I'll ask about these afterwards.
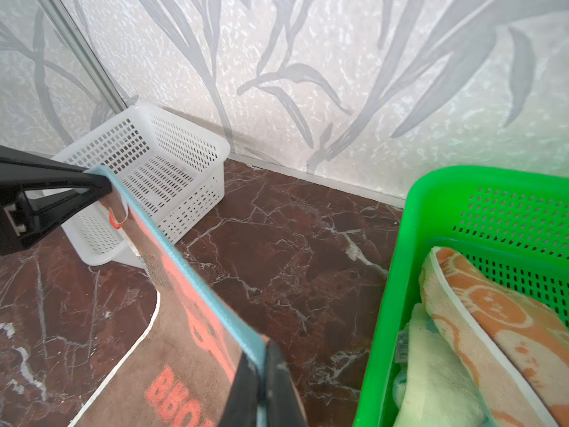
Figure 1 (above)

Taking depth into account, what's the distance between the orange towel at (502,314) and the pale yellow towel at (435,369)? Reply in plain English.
It comes to 7.6 cm.

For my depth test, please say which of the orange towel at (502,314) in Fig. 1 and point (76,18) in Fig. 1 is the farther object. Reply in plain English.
I'd go with point (76,18) in Fig. 1.

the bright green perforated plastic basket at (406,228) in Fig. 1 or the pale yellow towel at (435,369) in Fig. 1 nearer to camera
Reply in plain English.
The pale yellow towel, I think.

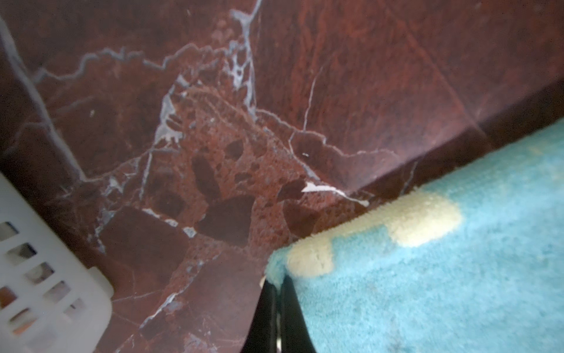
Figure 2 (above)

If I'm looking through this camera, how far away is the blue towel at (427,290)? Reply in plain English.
The blue towel at (427,290) sits about 8.2 cm away.

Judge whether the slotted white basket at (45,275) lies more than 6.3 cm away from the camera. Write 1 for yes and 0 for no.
1

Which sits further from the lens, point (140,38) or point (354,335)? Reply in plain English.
point (354,335)

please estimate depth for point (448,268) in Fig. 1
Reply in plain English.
It's roughly 30.4 cm from the lens.

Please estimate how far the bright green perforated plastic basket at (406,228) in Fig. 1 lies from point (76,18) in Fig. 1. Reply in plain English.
Just about 77.8 cm.

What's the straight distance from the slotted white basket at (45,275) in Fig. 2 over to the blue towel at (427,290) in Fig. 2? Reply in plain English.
Best guess: 15.7 cm.

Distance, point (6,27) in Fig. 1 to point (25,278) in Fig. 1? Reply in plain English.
Best guess: 49.1 cm.

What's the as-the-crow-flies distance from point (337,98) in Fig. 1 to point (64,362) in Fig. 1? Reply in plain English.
Just about 54.4 cm.

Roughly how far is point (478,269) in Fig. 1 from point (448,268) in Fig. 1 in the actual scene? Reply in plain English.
Around 5.9 cm, point to point.

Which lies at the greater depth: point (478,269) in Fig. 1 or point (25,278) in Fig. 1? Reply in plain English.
Point (25,278) in Fig. 1 is more distant.

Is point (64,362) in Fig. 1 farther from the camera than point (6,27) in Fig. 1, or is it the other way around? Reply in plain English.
Point (6,27) in Fig. 1, I'd say.

